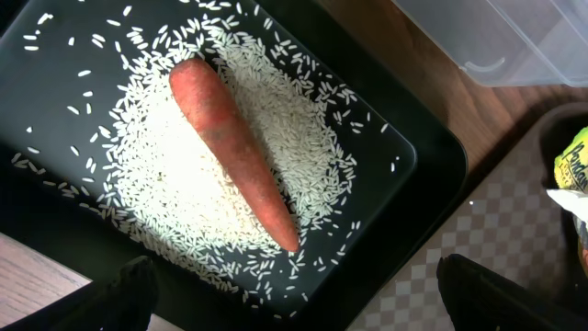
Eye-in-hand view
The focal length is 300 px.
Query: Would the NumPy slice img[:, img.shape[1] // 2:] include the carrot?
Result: No
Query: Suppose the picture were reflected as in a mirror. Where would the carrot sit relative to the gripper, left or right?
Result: Right
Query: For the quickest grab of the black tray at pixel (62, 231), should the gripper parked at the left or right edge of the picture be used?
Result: Left
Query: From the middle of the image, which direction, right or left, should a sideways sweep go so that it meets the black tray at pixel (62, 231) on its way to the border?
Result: Left
